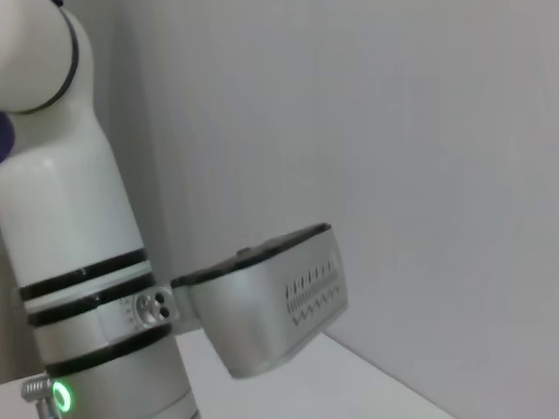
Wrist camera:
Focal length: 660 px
Of the point at 358,105 and the point at 519,313, which lies nearer to the camera?
Options: the point at 358,105 | the point at 519,313
Answer: the point at 519,313
the depth at the point at 475,295?
Options: 23.8 inches | 51.9 inches
Answer: 23.8 inches
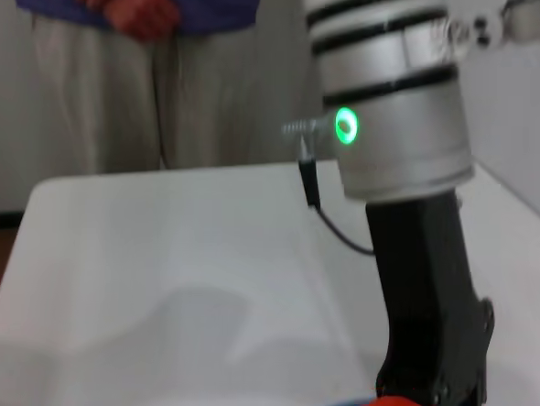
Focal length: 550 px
Of the point at 42,305 and the point at 99,203, which lies nearer to the camera?
Options: the point at 42,305 | the point at 99,203
Answer: the point at 42,305
the depth at the point at 314,224?
Options: 23.5 inches | 12.3 inches
Answer: 23.5 inches
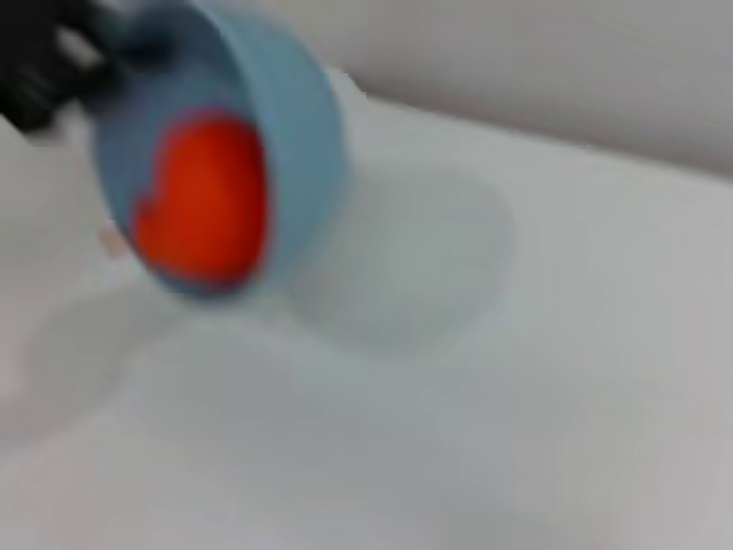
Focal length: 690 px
Of the point at 531,361 and the point at 400,156, which lies nearer to the camera?
Options: the point at 400,156 | the point at 531,361
Answer: the point at 531,361
the depth at the point at 538,453?
Options: 141.5 inches | 29.8 inches | 65.0 inches | 13.7 inches
Answer: 13.7 inches
